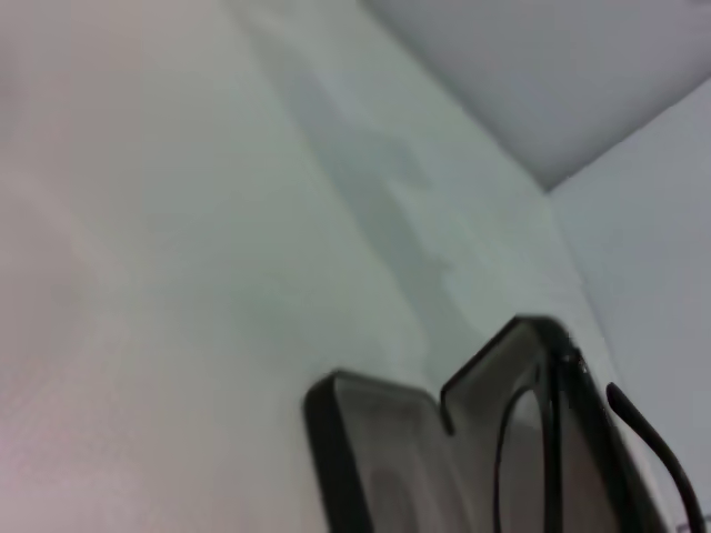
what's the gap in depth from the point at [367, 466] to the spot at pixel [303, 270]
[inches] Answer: Estimated 2.1 inches.
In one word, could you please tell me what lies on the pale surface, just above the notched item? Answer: Shadow
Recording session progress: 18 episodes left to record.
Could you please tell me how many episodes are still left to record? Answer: 18 episodes
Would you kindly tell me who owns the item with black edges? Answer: Can't tell from the photo
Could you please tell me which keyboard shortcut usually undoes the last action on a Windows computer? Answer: Ctrl+Z
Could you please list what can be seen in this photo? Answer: There is a pale surface with a blurry grey shadow, a dark notched object with black edges, and thin black cable-like strands.
